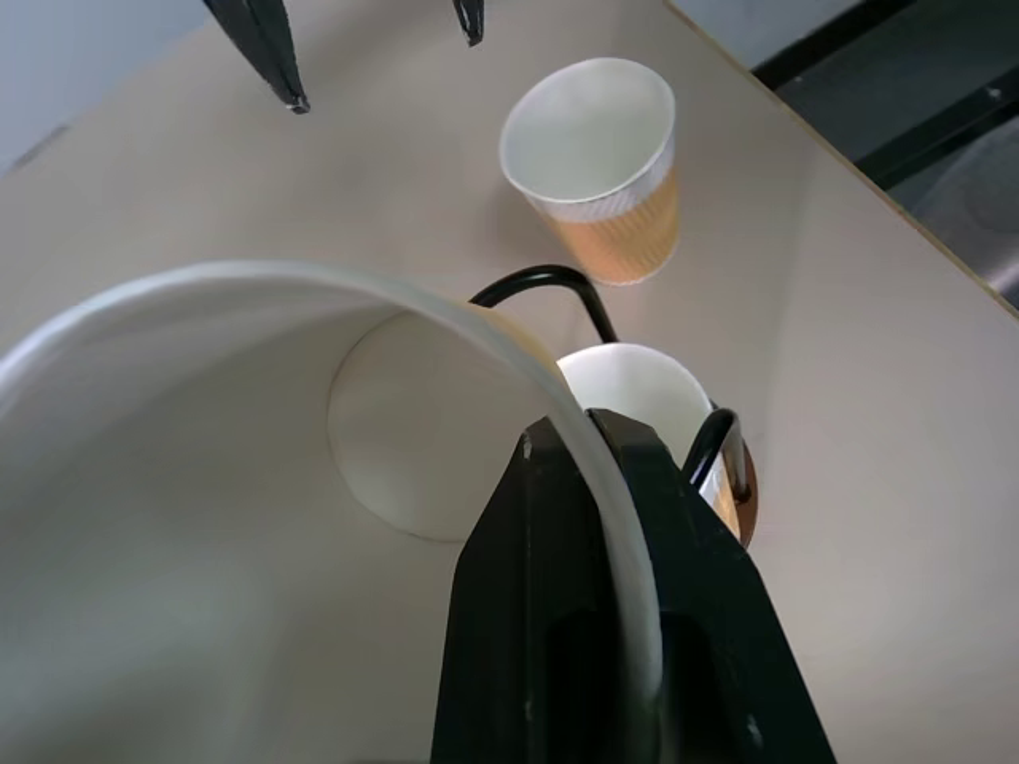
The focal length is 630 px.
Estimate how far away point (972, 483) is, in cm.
23.9
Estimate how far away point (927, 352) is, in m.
0.26
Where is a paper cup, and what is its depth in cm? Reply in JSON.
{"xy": [589, 139], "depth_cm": 28.2}
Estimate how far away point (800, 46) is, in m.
1.07
